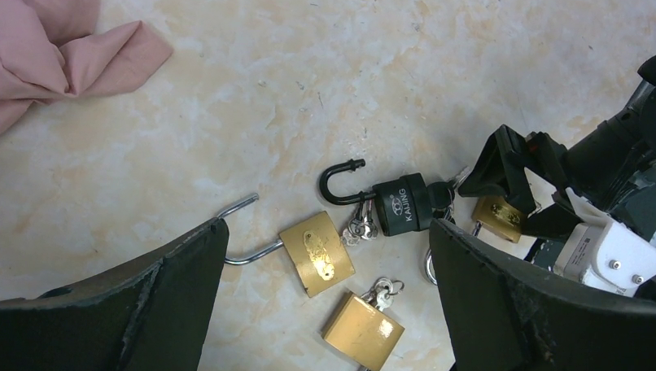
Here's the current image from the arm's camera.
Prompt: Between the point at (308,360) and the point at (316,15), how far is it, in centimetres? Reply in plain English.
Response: Best guess: 34.5cm.

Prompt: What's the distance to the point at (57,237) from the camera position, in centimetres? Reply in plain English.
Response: Close to 29.3cm.

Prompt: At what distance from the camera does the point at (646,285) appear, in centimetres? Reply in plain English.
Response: About 22.1cm from the camera.

